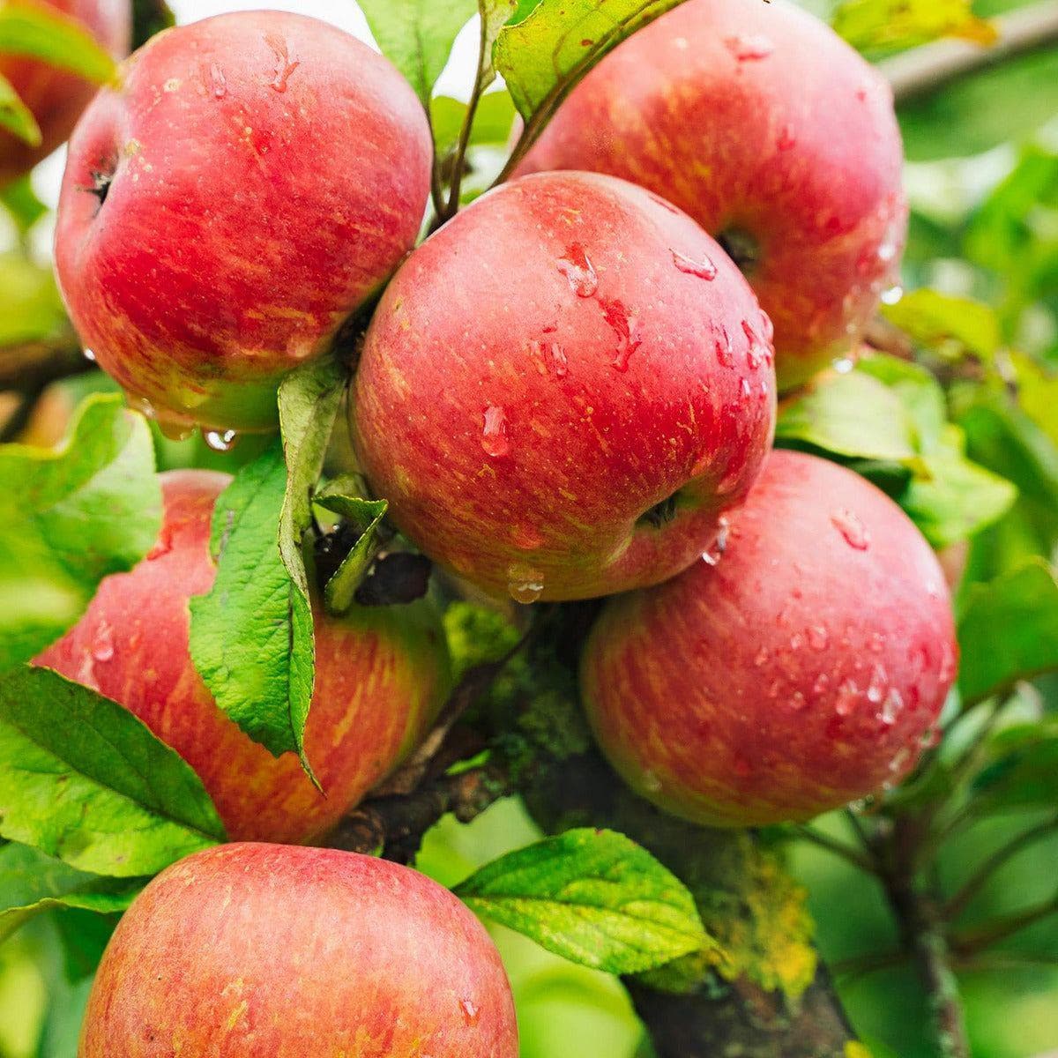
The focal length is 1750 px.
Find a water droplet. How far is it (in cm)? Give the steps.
Position in the image: (622, 332)
Opposite edges: (614, 301), (628, 368)
Size in pixels = √((628 − 614)² + (368 − 301)²) = 68 px
Real size ≈ 1.2 cm
Distance from the camera = focal length × real size ÷ size in pixels = 1750 × 1.2 ÷ 68 = 30.9 cm
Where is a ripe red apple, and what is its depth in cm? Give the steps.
Position in the image: (566, 388)
Opposite edges: (455, 569), (677, 211)
Size in pixels = √((677 − 455)² + (569 − 211)²) = 421 px
Real size ≈ 7.8 cm
Distance from the camera = focal length × real size ÷ size in pixels = 1750 × 7.8 ÷ 421 = 32.4 cm
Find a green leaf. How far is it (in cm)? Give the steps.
Position in the image: (254, 614)
Opposite edges: (245, 465), (269, 751)
Size in pixels = √((269 − 245)² + (751 − 465)²) = 287 px
Real size ≈ 5.4 cm
Distance from the camera = focal length × real size ÷ size in pixels = 1750 × 5.4 ÷ 287 = 32.9 cm
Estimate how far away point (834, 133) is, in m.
0.369
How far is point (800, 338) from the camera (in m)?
0.386
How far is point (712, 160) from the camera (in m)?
0.367
